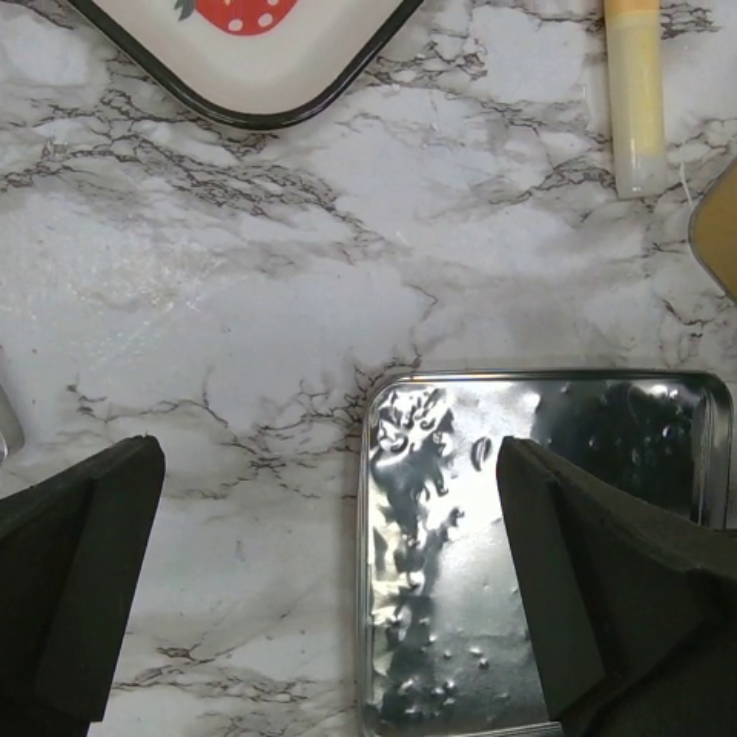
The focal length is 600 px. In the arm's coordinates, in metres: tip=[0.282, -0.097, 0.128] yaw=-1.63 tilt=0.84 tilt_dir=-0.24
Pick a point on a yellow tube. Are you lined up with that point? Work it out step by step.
Yellow tube: pixel (637, 42)
Spot straight below the gripper: (286, 406)
Error right in the image ≈ 0.152 m
Error up in the image ≈ 0.160 m
Image right, in the arm's axes = (cos(yaw), sin(yaw)) = (cos(-1.63), sin(-1.63)) = (-0.059, -0.998)
Image up, in the arm's axes = (-sin(yaw), cos(yaw)) = (0.998, -0.059)
Move = error right × image right + error up × image up = 0.152 × (-0.059, -0.998) + 0.160 × (0.998, -0.059) = (0.151, -0.161) m
New position = tip + move = (0.282, -0.097) + (0.151, -0.161) = (0.433, -0.258) m
Length of the move = √(0.151² + (-0.161)²) = 0.221 m
Lined up (within 0.02 m)? 0.221 ≥ 0.02, so no
